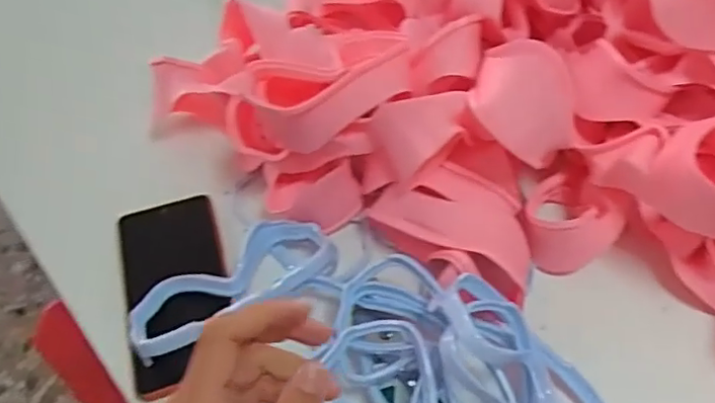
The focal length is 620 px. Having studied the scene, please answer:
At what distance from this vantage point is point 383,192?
51.0 cm

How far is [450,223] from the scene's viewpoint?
48.1 cm

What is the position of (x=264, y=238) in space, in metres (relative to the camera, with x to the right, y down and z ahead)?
(-0.071, 0.029, 0.515)

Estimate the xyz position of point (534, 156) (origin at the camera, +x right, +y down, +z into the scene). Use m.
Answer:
(0.134, -0.034, 0.448)

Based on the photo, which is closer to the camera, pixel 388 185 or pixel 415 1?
pixel 388 185

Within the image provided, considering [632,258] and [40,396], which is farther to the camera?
[40,396]

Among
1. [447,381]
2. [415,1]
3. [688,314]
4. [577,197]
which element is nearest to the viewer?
[447,381]

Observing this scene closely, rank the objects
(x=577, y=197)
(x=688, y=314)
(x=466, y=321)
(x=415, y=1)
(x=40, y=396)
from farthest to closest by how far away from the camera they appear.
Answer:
(x=40, y=396) → (x=415, y=1) → (x=577, y=197) → (x=688, y=314) → (x=466, y=321)

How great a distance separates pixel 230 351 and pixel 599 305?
1.088 feet

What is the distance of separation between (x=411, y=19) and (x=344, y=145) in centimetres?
15.1

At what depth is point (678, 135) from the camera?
0.446 m

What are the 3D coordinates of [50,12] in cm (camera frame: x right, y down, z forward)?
(-44.8, -28.3, 98.7)

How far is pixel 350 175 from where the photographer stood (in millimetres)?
543

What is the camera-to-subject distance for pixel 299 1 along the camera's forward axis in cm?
63.8

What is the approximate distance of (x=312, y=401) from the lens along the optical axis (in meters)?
0.296

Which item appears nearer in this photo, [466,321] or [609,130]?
[466,321]

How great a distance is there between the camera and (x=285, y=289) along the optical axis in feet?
1.507

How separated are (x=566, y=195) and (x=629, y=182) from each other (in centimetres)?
8.1

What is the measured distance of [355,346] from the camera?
1.426 ft

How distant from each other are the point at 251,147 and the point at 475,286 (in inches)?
8.77

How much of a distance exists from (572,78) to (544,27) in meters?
0.111

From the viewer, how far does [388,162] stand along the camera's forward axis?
1.603 ft

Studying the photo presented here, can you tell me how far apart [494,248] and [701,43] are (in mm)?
228
